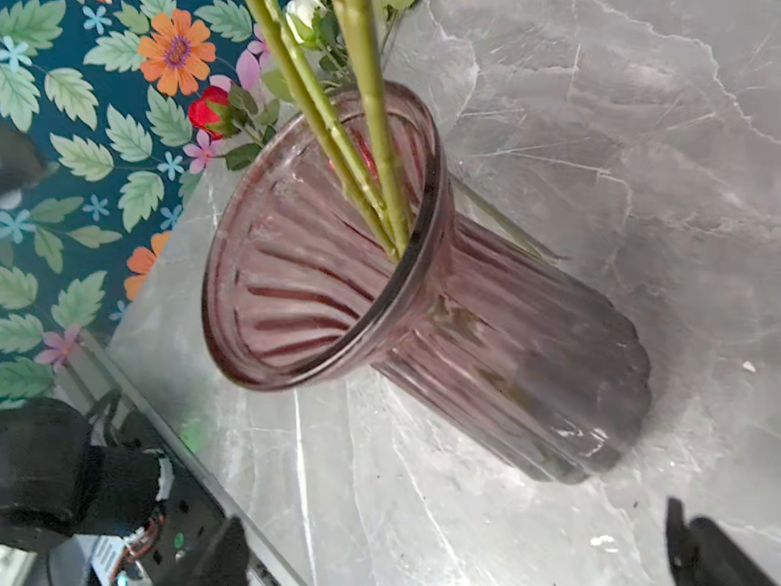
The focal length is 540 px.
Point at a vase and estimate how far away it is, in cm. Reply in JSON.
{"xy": [483, 331], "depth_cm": 19.5}
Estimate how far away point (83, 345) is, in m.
0.704
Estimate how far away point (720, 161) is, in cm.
33.0
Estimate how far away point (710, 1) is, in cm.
37.9
